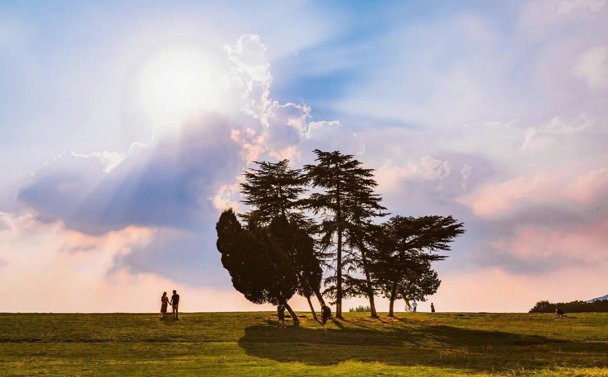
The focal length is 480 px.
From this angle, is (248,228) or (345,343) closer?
(345,343)

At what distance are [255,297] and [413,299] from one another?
91.9ft

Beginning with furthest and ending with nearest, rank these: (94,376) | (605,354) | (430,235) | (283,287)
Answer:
(430,235), (283,287), (605,354), (94,376)

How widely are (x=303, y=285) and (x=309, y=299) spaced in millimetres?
1730

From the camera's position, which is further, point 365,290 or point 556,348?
point 365,290

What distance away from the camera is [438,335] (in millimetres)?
37250

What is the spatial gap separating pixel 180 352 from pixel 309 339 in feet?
32.5

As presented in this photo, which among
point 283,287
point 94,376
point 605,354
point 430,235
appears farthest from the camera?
point 430,235

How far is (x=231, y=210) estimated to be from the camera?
40.9 metres

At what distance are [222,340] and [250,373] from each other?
455 inches

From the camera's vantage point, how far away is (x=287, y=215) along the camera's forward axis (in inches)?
1916

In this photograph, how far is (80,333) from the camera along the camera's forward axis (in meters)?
30.4

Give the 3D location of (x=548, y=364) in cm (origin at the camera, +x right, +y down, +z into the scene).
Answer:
(1069, 772, 2119)

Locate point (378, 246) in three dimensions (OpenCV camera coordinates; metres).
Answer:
(7.41, 5.78, 48.03)

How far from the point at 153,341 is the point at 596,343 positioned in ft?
92.3

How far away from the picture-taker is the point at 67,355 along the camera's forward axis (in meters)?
23.6

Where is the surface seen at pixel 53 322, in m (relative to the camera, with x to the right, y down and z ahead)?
(-17.50, 9.37, 33.81)

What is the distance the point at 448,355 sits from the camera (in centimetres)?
2508

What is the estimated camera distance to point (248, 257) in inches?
1524

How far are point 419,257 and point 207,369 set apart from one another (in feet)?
110

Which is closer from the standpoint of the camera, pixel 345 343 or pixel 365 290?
pixel 345 343

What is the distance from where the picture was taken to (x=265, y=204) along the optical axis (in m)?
49.1

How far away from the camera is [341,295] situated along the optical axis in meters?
45.0
